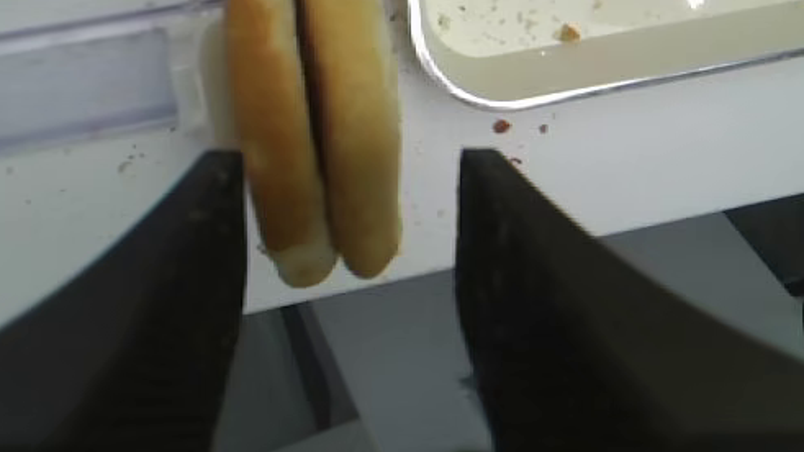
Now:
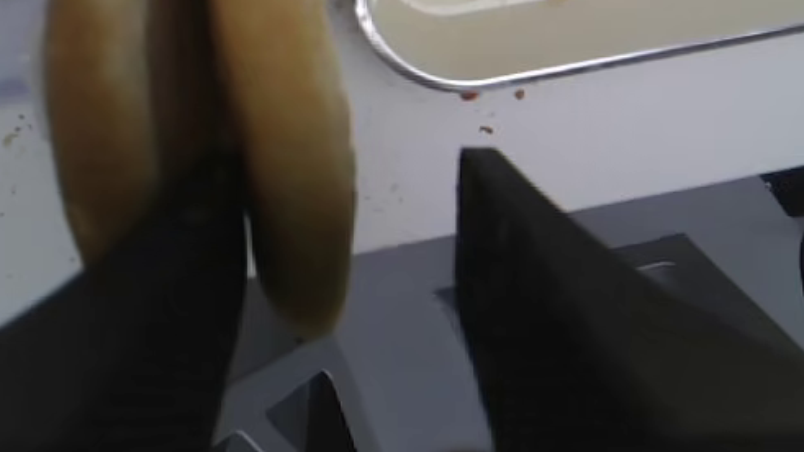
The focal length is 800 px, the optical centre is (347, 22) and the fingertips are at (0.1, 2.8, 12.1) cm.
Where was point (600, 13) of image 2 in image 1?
[605, 52]
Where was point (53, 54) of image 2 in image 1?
[233, 36]
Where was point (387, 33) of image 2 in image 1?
[435, 59]
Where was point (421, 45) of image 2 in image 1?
[463, 75]
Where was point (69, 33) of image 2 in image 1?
[245, 20]
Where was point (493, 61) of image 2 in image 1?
[521, 89]
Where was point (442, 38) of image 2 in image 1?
[479, 71]
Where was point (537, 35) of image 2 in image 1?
[557, 68]
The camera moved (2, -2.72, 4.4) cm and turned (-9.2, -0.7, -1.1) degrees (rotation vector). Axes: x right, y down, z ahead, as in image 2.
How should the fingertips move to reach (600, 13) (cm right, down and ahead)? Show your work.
Match in image 1: (605, 52)
Lens distortion: small
With the camera's turn undone = (605, 52) rotated by (9.2, 0.7, 1.1) degrees = (618, -72)
Shift in y = -72 - 13 = -85 px
Pixels from centre = -72 - 22 = -94 px
Depth = (focal length * move down - pixels from centre * move ahead) / shift = (800 * (-2.72) - (-94) * 4.4) / (-85) = (-2176 - (-413.6)) / (-85) = -1762.4 / (-85) = 20.7 cm
Right of the camera = (x - centre x) * depth / focal length = (600 - 347) * 20.7 / 800 = 6.5 cm
Down from the camera = (y - centre y) * depth / focal length = (13 - 22) * 20.7 / 800 = -0.2 cm
From the fingertips = (right, down, depth) - fingertips = (6.5, -0.2, 20.7) - (0.1, 2.8, 12.1) = (6.4, -3.0, 8.6) cm
Between the fingers? no
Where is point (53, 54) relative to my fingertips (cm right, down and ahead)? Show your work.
Match in image 1: (233, 36)
Lens distortion: small
With the camera's turn undone = (233, 36) rotated by (9.2, 0.7, 1.1) degrees = (243, -95)
Shift in x = 243 - 53 = 190 px
Pixels from centre = 243 - 347 = -104 px
Depth = (focal length * move right - pixels from centre * move ahead) / shift = (800 * 2 - (-104) * 4.4) / 190 = (1600 - (-457.6)) / 190 = 2057.6 / 190 = 10.8 cm
Right of the camera = (x - centre x) * depth / focal length = (53 - 347) * 10.8 / 800 = -4.0 cm
Down from the camera = (y - centre y) * depth / focal length = (54 - 22) * 10.8 / 800 = 0.4 cm
From the fingertips = (right, down, depth) - fingertips = (-4.0, 0.4, 10.8) - (0.1, 2.8, 12.1) = (-4.1, -2.4, -1.3) cm
Between the fingers? no
